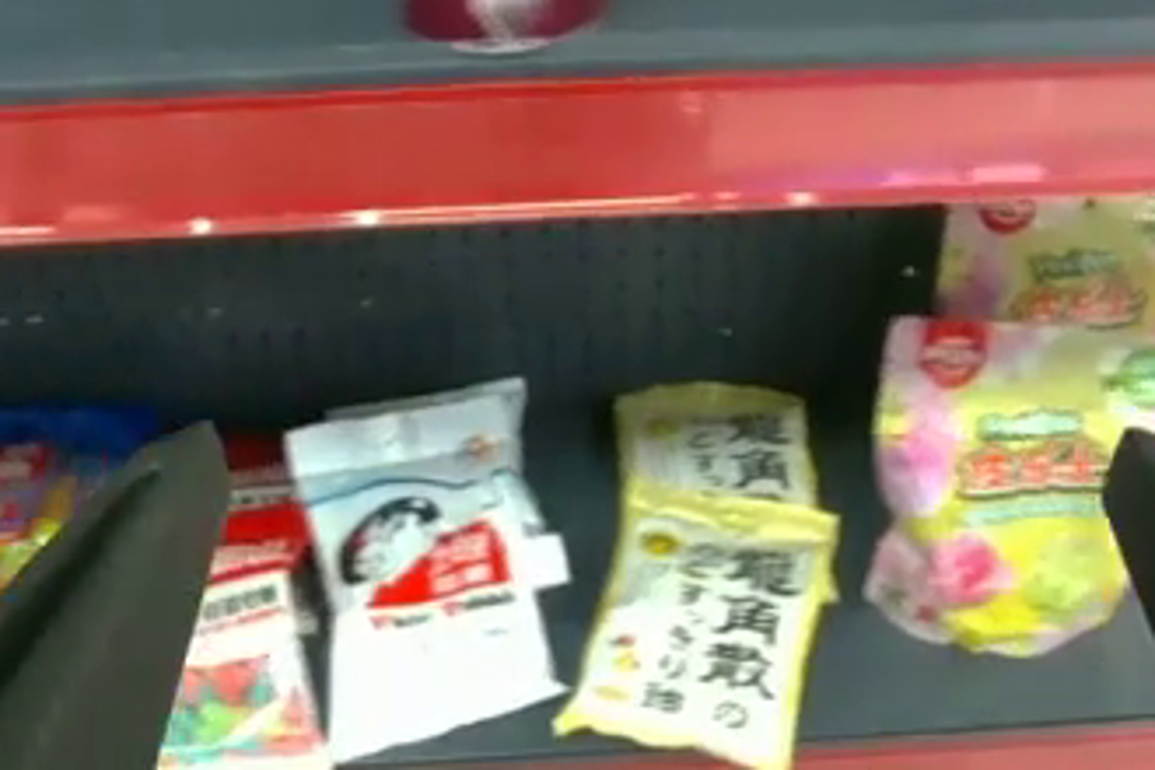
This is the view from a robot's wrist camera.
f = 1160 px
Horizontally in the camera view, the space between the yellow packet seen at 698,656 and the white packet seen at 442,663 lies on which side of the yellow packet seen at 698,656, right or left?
left

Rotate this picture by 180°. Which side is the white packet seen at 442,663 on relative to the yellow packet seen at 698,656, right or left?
right

